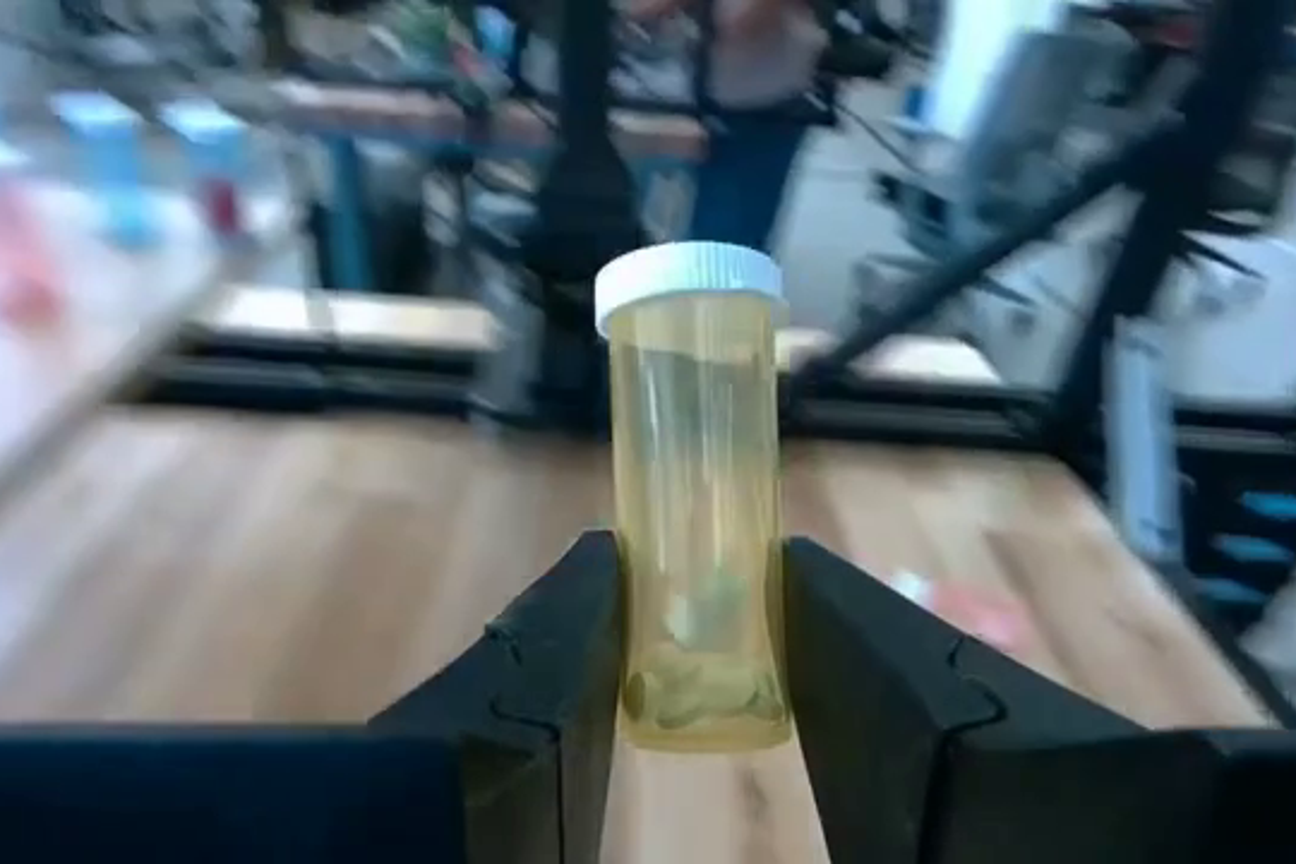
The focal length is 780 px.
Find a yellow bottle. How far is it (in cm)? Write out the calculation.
Position in the image: (697, 490)
Edge pixels: (687, 243), (702, 751)
Size in pixels = √((702 − 687)² + (751 − 243)²) = 508 px
True size ≈ 6.5 cm
Depth = focal length × true size / size in pixels = 780 × 6.5 / 508 = 10.0 cm
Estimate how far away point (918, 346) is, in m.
0.671
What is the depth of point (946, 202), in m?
2.492
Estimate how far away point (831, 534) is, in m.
0.460
